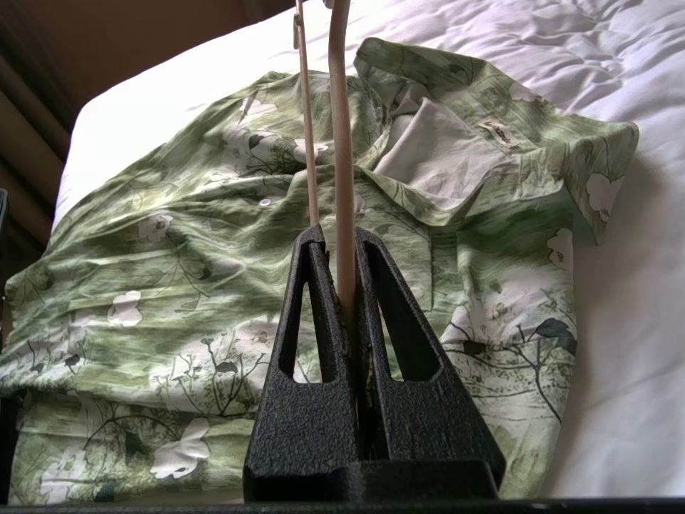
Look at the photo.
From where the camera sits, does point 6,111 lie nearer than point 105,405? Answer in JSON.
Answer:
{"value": false}
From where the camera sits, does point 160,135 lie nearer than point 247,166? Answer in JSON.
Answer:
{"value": false}
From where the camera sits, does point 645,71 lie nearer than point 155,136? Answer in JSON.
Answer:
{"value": true}
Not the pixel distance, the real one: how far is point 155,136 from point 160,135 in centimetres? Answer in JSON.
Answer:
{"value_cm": 0.8}
